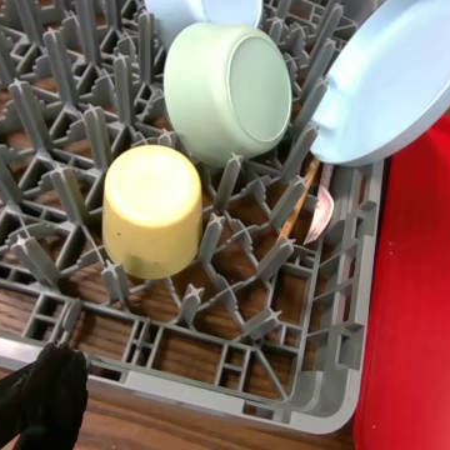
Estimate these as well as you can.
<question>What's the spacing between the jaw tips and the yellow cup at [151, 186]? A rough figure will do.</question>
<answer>About 7 inches</answer>
